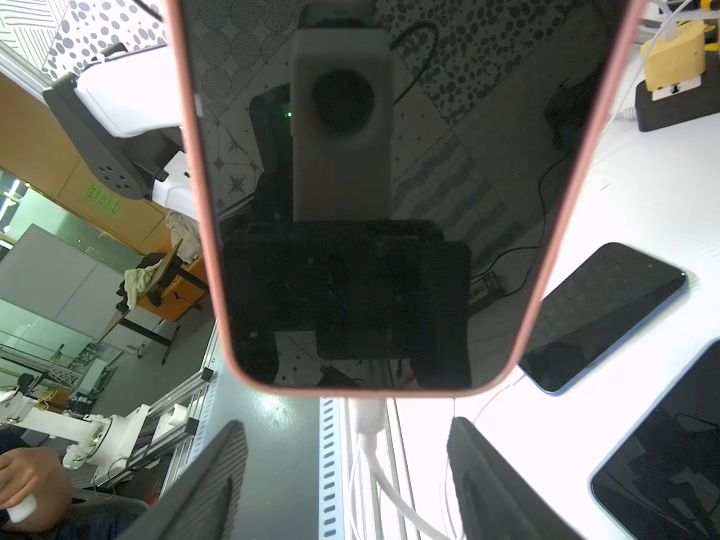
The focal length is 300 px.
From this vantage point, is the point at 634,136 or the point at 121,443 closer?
the point at 634,136

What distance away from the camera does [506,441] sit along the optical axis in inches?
11.47

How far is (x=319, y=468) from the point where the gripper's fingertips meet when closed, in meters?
0.37

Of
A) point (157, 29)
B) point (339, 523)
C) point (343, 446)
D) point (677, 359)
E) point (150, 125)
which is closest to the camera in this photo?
point (677, 359)

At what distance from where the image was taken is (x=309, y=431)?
45.3cm

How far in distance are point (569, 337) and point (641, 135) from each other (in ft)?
0.82

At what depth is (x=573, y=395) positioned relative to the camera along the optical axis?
0.915 feet

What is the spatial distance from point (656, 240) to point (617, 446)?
0.601 feet

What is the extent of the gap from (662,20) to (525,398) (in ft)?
1.69

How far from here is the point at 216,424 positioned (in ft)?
2.06

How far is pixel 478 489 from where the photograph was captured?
0.262 feet

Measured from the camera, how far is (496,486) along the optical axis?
70 mm

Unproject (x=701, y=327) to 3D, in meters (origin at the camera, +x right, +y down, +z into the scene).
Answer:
(0.265, 0.042, 0.250)

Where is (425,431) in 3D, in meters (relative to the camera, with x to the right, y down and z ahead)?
(0.072, 0.167, 0.344)

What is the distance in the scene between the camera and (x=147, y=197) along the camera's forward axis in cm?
35.2

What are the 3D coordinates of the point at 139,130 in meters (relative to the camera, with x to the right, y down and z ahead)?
(-0.224, -0.132, 0.292)

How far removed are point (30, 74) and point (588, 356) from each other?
938 millimetres

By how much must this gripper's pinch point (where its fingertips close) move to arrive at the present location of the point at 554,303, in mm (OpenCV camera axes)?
(202, -17, 224)

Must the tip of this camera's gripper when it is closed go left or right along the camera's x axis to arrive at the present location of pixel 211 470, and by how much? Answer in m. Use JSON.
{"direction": "left", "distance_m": 0.032}

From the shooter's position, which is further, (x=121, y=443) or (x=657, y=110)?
(x=121, y=443)

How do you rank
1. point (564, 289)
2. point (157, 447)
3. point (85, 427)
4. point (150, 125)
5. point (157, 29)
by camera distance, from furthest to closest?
point (85, 427), point (157, 447), point (157, 29), point (564, 289), point (150, 125)

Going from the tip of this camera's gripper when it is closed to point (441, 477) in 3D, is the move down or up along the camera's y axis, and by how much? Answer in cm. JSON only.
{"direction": "down", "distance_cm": 14.4}

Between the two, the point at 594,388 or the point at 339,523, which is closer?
the point at 594,388

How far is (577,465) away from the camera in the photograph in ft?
0.83

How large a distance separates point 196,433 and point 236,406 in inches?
5.48

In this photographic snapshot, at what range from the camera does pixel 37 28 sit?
0.49m

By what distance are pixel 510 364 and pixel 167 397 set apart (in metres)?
0.98
